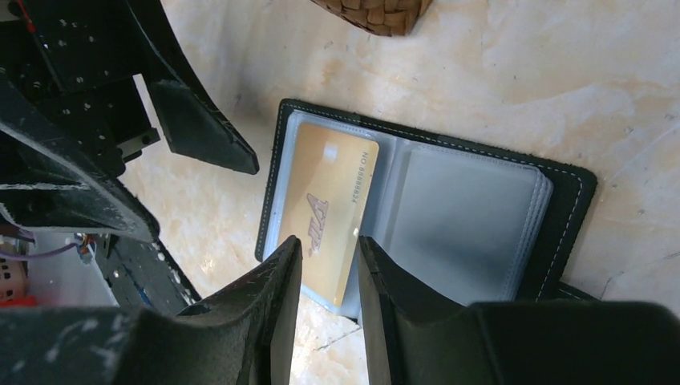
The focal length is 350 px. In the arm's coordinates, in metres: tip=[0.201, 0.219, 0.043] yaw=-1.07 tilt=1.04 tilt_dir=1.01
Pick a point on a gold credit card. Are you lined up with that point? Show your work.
Gold credit card: at (333, 156)
Spot straight below the gripper: (374, 235)
Error right in the image ≈ -0.016 m
Error up in the image ≈ 0.039 m
Image right, in the arm's axes = (cos(yaw), sin(yaw)) = (cos(-1.07), sin(-1.07)) = (0.480, -0.877)
Image up, in the arm's axes = (-sin(yaw), cos(yaw)) = (0.877, 0.480)
Move = error right * image right + error up * image up = -0.016 * (0.480, -0.877) + 0.039 * (0.877, 0.480) = (0.027, 0.033) m
Target = tip + move = (0.201, 0.219) + (0.027, 0.033) = (0.228, 0.252) m
Length of the move = sqrt(0.027^2 + 0.033^2) = 0.043 m
Lined up (within 0.02 m)? 0.043 >= 0.02, so no
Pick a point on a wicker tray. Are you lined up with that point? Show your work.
Wicker tray: at (383, 16)
Spot straight below the gripper: (374, 235)
Error right in the image ≈ 0.020 m
Error up in the image ≈ 0.094 m
Image right, in the arm's axes = (cos(yaw), sin(yaw)) = (cos(-1.07), sin(-1.07)) = (0.480, -0.877)
Image up, in the arm's axes = (-sin(yaw), cos(yaw)) = (0.877, 0.480)
Move = error right * image right + error up * image up = 0.020 * (0.480, -0.877) + 0.094 * (0.877, 0.480) = (0.092, 0.028) m
Target = tip + move = (0.201, 0.219) + (0.092, 0.028) = (0.293, 0.247) m
Length of the move = sqrt(0.092^2 + 0.028^2) = 0.096 m
Lined up (within 0.02 m)? 0.096 >= 0.02, so no
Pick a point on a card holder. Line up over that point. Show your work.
Card holder: at (534, 190)
Spot straight below the gripper: (374, 235)
Error right in the image ≈ 0.073 m
Error up in the image ≈ 0.023 m
Image right, in the arm's axes = (cos(yaw), sin(yaw)) = (cos(-1.07), sin(-1.07)) = (0.480, -0.877)
Image up, in the arm's axes = (-sin(yaw), cos(yaw)) = (0.877, 0.480)
Move = error right * image right + error up * image up = 0.073 * (0.480, -0.877) + 0.023 * (0.877, 0.480) = (0.055, -0.053) m
Target = tip + move = (0.201, 0.219) + (0.055, -0.053) = (0.256, 0.166) m
Length of the move = sqrt(0.055^2 + (-0.053)^2) = 0.076 m
Lined up before moving (within 0.02 m)? 0.076 >= 0.02, so no
